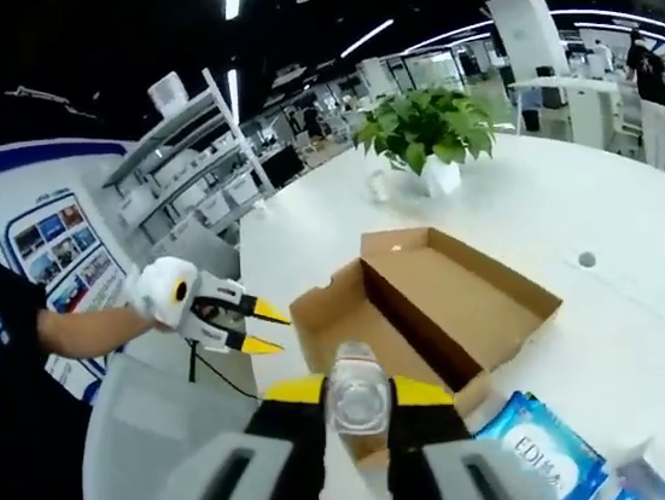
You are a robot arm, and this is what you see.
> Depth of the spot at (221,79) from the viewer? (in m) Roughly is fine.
It's 3.42 metres away.
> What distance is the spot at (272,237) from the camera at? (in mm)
About 1001 millimetres from the camera.
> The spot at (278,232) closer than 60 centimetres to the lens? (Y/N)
N
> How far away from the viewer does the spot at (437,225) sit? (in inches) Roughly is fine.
I'd say 22 inches.
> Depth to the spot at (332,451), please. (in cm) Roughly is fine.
27 centimetres or so.
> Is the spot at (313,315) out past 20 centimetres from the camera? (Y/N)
Y
